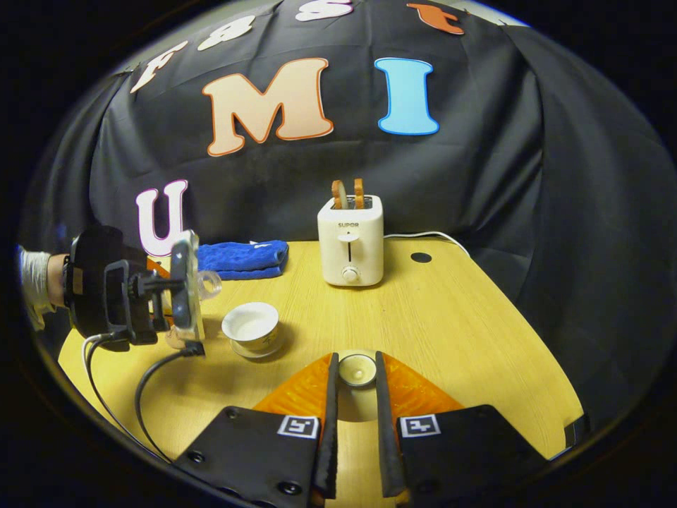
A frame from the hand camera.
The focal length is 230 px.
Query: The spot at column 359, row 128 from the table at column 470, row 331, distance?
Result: 601 millimeters
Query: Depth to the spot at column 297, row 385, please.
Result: 98 millimeters
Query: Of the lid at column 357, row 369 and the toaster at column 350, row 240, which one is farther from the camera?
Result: the toaster
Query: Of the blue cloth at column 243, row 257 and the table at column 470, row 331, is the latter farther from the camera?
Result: no
